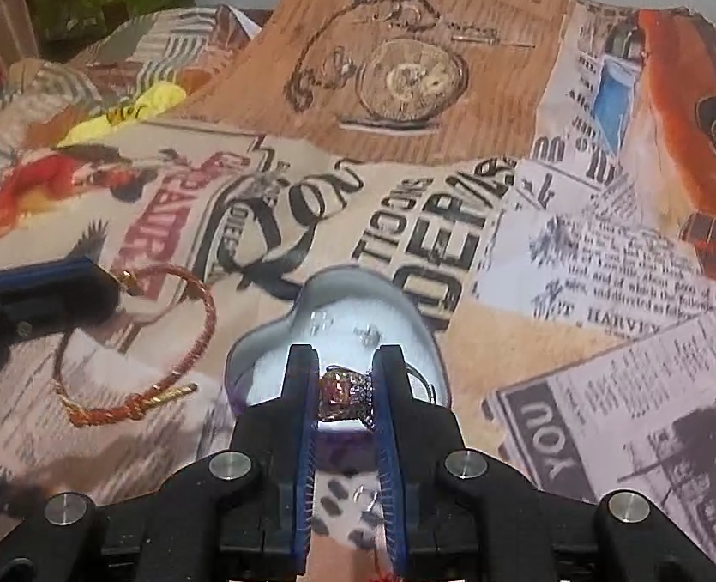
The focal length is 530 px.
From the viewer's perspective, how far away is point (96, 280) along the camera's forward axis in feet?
0.519

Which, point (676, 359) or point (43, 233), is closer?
point (676, 359)

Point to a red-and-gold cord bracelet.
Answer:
[183,360]

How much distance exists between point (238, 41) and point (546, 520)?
1.094 meters

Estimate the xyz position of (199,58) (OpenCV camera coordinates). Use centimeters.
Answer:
(-32.4, -46.9, 97.3)

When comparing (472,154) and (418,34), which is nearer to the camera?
(472,154)

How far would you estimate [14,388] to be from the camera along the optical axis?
253 millimetres

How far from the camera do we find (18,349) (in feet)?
0.876

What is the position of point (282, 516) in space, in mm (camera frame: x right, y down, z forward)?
(-11, 33, 72)

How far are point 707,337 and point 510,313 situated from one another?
0.417ft

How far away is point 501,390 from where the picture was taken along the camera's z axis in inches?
10.20

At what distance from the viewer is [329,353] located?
250 millimetres

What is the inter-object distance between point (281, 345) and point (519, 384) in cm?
12.1

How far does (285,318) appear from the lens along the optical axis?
24.9 centimetres

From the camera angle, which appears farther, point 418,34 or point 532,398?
point 418,34

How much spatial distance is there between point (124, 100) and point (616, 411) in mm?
974

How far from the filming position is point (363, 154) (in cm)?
52.4

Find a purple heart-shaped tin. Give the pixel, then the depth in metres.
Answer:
[421,335], 0.248 metres

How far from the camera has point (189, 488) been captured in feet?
0.239
